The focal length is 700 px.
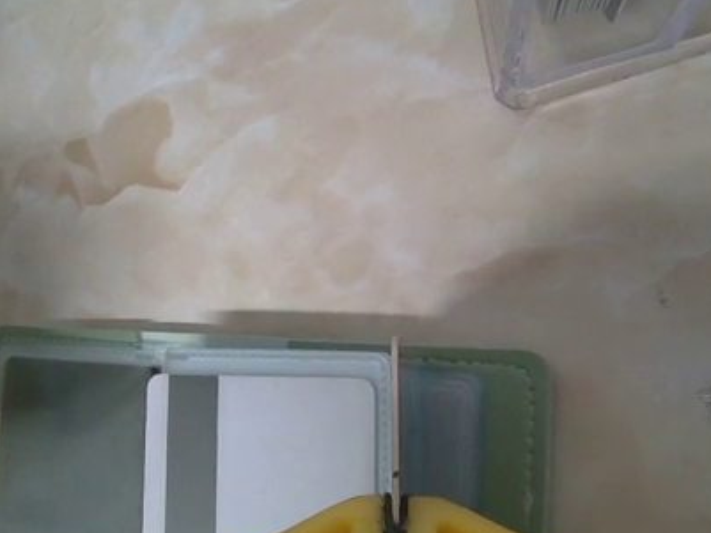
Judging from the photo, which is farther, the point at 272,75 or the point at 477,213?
the point at 272,75

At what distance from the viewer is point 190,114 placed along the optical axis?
18.2 centimetres

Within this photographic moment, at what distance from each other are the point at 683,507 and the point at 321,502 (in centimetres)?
6.6

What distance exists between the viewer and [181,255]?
0.18 meters

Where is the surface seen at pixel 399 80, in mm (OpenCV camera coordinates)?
(10, -41, 154)

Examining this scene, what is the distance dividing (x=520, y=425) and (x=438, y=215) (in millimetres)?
46

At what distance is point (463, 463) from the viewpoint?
0.13 meters

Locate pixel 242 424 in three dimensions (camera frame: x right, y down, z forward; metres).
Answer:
(-0.023, 0.033, 0.145)

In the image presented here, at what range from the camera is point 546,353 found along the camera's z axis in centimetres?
13.2

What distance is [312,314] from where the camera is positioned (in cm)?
15.8

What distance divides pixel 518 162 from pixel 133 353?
10.2 centimetres

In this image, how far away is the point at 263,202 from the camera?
168 mm

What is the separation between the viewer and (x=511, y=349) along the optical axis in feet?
0.44

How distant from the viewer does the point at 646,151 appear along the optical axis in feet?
0.42

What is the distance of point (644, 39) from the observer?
0.427ft

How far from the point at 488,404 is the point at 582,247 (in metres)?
0.04

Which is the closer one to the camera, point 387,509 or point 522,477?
point 387,509

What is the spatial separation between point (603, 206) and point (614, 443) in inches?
1.74

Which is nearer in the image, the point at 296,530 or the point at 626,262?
the point at 296,530

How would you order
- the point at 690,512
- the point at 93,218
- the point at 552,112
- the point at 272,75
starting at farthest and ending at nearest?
the point at 93,218
the point at 272,75
the point at 552,112
the point at 690,512

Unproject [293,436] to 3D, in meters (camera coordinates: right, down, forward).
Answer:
(-0.012, 0.034, 0.140)

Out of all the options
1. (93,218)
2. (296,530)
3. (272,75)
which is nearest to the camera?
(296,530)
